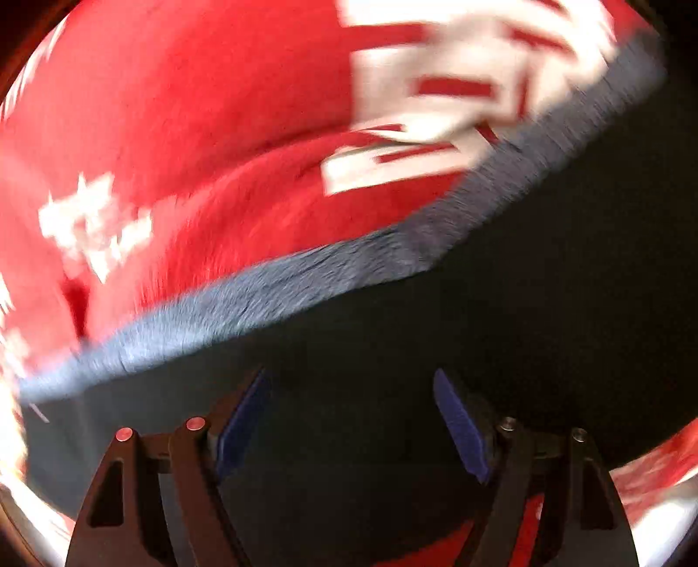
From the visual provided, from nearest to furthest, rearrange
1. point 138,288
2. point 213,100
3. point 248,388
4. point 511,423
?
1. point 511,423
2. point 248,388
3. point 213,100
4. point 138,288

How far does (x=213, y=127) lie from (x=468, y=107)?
19.4cm

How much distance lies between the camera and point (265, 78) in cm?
11.9

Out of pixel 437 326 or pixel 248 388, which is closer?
pixel 248 388

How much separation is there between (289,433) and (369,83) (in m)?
0.217

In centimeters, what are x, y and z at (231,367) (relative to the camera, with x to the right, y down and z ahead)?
(-6.6, 3.9, 13.5)

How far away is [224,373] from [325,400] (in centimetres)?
5.9

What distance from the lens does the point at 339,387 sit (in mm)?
128

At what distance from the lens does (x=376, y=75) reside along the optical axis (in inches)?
5.23

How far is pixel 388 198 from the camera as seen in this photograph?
0.185 meters

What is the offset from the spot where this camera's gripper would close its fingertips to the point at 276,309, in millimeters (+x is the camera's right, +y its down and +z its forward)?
(-41, -28, 15)

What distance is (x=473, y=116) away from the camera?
17.4cm

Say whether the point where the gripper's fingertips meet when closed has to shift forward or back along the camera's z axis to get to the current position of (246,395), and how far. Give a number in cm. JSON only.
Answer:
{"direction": "back", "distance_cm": 4.0}

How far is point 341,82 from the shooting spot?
0.135 meters

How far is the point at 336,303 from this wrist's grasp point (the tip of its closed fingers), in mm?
36

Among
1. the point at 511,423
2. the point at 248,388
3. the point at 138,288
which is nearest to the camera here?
the point at 511,423

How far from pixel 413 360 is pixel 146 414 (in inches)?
6.68

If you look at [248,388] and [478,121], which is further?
[478,121]

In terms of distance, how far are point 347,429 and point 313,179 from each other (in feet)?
0.554

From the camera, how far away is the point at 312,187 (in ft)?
0.618

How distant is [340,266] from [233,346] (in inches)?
2.98

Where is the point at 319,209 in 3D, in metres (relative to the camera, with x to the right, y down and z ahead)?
(-0.023, -0.063, 0.185)

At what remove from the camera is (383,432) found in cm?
11.6

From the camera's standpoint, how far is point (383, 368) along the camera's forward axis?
12.9 centimetres

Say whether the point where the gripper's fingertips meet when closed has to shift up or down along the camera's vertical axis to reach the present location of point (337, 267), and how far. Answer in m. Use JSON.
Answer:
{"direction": "up", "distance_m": 0.052}

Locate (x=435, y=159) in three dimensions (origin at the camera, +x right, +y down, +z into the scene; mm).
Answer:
(71, -116, 199)
